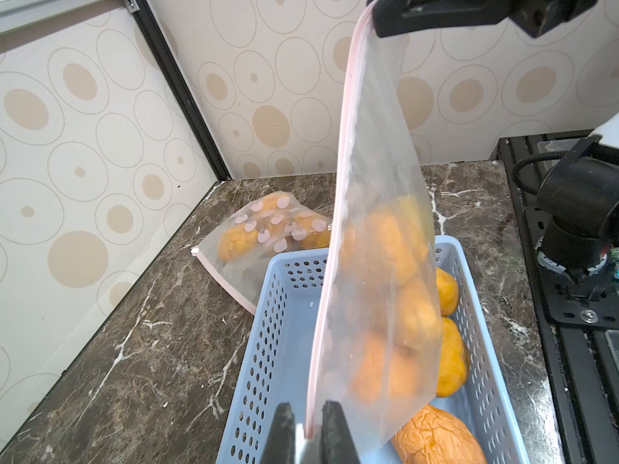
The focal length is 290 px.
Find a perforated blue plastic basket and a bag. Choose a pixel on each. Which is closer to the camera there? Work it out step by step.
Perforated blue plastic basket: pixel (273, 379), depth ≈ 37.4 cm
Bag: pixel (273, 227), depth ≈ 51.2 cm
Comparison: 37.4 < 51.2
Answer: perforated blue plastic basket
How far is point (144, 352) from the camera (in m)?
0.49
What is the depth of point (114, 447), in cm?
39.0
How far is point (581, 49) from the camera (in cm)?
47.8
